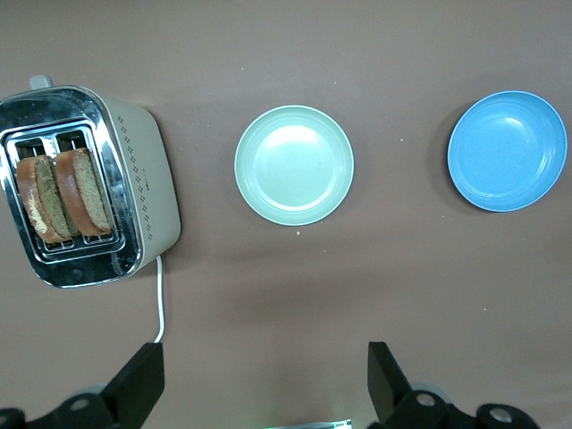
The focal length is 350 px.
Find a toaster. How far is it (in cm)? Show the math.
Position in the image: (50, 120)
Edge pixels: (61, 86), (112, 279)
Apparent size = √((112 − 61)² + (279 − 86)²) = 200 px
Actual size ≈ 24.4 cm
Depth = focal length × actual size ÷ apparent size = 350 × 24.4 ÷ 200 = 42.7 cm
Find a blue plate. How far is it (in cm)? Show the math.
Position in the image: (509, 143)
Edge pixels: (463, 195), (551, 106)
Apparent size = √((551 − 463)² + (195 − 106)²) = 125 px
Actual size ≈ 19.6 cm
Depth = focal length × actual size ÷ apparent size = 350 × 19.6 ÷ 125 = 54.9 cm
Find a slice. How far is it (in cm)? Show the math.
Position in the image: (74, 169)
Edge pixels: (68, 151), (93, 235)
Apparent size = √((93 − 68)² + (235 − 151)²) = 88 px
Actual size ≈ 10.0 cm
Depth = focal length × actual size ÷ apparent size = 350 × 10.0 ÷ 88 = 39.8 cm
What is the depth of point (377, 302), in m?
0.643
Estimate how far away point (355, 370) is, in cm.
66.7
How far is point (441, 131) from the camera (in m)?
0.587
